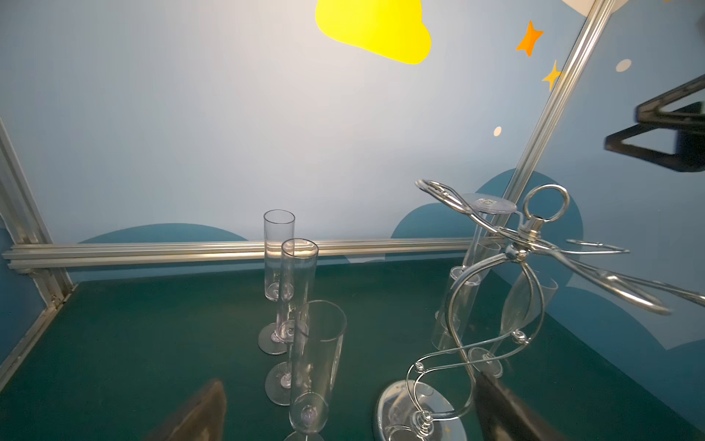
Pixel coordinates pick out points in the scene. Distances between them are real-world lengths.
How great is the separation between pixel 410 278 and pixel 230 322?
1.578 ft

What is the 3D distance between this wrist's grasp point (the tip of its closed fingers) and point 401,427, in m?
0.350

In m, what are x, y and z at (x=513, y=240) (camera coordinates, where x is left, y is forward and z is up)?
(-0.152, 0.225, 0.005)

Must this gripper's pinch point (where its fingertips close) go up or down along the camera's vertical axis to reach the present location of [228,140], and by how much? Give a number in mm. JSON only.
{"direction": "up", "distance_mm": 242}

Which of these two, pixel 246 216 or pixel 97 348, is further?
pixel 246 216

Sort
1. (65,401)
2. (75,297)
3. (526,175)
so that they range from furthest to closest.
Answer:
(526,175) → (75,297) → (65,401)

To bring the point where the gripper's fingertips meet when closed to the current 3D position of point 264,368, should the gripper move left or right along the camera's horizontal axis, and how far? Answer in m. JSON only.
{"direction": "left", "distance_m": 0.140}

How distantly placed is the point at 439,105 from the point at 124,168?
0.670m

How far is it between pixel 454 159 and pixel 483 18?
0.283m

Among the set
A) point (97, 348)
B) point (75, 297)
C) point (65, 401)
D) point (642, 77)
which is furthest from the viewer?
point (642, 77)

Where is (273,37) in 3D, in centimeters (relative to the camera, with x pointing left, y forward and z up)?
(12.7, 42.6, 33.6)

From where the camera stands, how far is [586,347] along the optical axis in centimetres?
62.8

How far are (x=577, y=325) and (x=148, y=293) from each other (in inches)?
42.51

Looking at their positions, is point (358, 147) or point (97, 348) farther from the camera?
point (358, 147)

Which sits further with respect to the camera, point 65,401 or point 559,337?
point 559,337

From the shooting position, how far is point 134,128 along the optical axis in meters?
0.422

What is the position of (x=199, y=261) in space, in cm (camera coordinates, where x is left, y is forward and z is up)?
(31.0, 52.0, -2.8)

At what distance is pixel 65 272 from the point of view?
0.478 meters

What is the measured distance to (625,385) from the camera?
1.801 ft

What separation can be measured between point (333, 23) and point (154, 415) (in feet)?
2.120

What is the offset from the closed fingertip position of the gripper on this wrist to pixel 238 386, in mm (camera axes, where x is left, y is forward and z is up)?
(170, 298, -155)

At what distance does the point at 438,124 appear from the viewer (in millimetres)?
620

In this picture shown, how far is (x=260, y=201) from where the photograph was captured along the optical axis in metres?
0.560

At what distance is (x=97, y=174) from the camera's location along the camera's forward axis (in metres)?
0.435

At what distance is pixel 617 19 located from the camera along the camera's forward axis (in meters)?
0.600

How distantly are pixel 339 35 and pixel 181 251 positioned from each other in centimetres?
49.7

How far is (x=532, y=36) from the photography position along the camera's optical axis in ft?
1.940
